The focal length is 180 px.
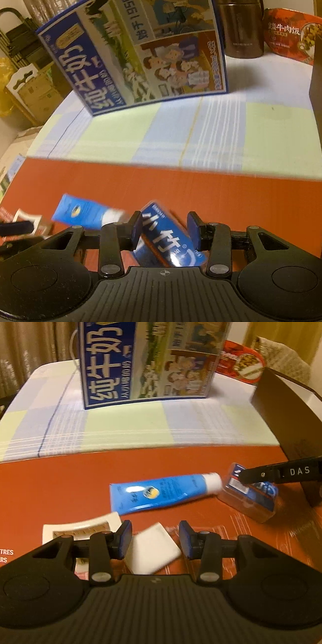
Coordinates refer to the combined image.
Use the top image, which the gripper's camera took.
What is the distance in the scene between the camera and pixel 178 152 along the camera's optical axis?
0.791ft

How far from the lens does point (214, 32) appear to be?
0.666 ft

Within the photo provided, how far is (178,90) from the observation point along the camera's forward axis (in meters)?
0.295

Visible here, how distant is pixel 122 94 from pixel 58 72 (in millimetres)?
914

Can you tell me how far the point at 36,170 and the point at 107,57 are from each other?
0.270m

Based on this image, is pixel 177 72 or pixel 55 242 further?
pixel 177 72

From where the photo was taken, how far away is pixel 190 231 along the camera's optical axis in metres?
0.118

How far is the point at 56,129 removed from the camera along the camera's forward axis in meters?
0.405

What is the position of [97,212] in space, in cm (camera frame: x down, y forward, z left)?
(5.7, 19.6, 7.1)

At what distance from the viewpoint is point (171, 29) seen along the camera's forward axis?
0.210 m

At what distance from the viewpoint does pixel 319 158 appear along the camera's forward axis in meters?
0.169

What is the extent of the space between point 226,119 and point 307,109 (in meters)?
0.140

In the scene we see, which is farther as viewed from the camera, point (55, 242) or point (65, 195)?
point (65, 195)

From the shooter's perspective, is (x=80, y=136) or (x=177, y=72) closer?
(x=177, y=72)

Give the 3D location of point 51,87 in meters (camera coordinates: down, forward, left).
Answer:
(-0.449, 0.910, 0.650)

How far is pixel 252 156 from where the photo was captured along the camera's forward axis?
203 mm

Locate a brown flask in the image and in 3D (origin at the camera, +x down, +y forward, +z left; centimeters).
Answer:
(242, 26), at (-29.4, 29.8, -17.3)

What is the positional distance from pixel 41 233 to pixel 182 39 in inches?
13.23
